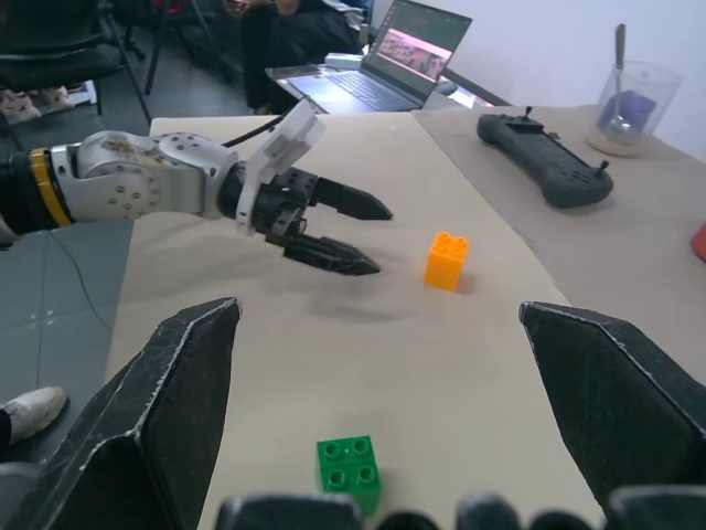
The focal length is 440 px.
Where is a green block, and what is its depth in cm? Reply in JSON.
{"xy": [349, 472], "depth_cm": 22.8}
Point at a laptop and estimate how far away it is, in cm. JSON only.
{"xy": [417, 41], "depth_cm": 115.7}
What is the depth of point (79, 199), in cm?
31.4
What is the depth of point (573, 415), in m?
0.08
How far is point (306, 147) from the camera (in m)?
0.30
